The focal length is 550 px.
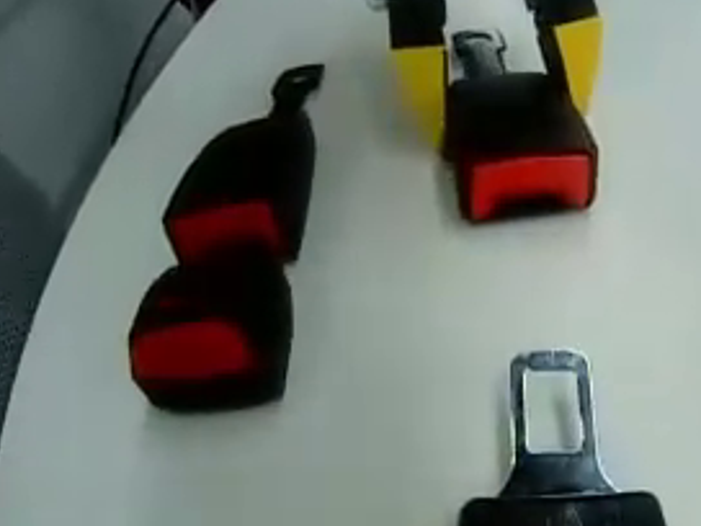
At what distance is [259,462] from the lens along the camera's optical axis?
0.16 meters

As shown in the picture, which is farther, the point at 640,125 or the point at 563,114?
the point at 640,125

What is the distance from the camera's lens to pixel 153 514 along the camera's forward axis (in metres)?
0.15

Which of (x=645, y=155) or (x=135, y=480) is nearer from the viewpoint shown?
(x=135, y=480)

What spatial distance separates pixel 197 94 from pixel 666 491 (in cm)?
33.4

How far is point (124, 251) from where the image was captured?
24.4cm

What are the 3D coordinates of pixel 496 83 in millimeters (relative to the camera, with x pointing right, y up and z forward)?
(56, 76, 214)

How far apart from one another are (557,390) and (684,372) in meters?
0.04

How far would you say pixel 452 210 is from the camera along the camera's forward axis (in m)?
0.21

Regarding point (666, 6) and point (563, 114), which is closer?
point (563, 114)

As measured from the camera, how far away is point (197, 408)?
173mm

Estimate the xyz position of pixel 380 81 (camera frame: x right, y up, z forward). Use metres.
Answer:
(0.011, 0.099, 0.290)

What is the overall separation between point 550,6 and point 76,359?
0.774 feet

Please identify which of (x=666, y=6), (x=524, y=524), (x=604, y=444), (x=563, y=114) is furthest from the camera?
(x=666, y=6)

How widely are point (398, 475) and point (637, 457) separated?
0.07 meters

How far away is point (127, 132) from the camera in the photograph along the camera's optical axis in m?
0.33

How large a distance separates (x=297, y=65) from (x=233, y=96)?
0.141 ft

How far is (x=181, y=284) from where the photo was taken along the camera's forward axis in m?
0.17

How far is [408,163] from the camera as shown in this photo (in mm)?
234

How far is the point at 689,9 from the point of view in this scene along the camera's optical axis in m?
0.29

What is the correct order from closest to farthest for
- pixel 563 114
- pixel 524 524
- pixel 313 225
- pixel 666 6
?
pixel 524 524 < pixel 563 114 < pixel 313 225 < pixel 666 6

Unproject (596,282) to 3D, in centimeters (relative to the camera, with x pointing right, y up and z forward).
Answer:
(8.2, -0.6, 17.0)

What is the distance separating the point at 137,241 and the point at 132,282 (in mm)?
27
